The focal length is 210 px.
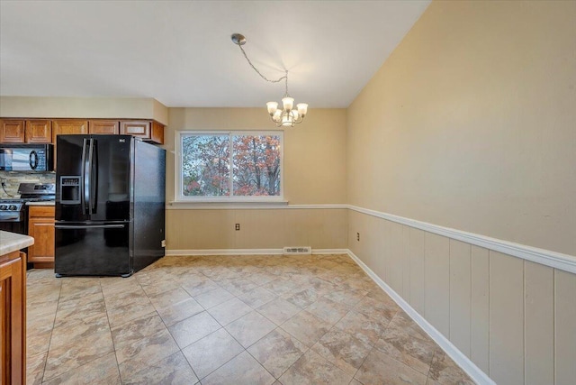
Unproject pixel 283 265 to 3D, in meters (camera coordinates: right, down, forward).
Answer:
(-0.07, 1.06, 3.05)

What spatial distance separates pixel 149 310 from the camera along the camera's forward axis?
1951 mm

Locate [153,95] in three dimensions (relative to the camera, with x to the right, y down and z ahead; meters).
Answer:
(-1.98, -1.43, 3.07)

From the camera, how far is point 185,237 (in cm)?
353

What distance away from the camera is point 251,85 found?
277 centimetres

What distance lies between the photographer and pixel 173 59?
2.26 meters

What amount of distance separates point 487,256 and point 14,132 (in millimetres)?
5660

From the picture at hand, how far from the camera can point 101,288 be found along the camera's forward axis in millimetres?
2375

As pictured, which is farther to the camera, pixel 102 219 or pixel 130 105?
pixel 130 105

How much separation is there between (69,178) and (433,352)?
4149 millimetres

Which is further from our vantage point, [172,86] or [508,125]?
[172,86]

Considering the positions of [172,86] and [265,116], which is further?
[265,116]

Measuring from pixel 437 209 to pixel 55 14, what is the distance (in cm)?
336

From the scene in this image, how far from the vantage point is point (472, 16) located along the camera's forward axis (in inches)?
48.7

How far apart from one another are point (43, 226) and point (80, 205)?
2.77ft

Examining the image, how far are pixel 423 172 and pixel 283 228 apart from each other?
2.36 metres

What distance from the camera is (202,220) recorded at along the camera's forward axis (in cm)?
354

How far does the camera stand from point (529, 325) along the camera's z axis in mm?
987

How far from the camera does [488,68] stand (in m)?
1.15

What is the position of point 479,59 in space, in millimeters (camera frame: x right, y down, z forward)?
(1104, -769, 1205)

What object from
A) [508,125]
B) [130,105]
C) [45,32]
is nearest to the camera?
[508,125]

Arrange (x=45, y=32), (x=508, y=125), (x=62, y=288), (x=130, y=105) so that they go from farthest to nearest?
(x=130, y=105)
(x=62, y=288)
(x=45, y=32)
(x=508, y=125)

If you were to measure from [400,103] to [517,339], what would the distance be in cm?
184
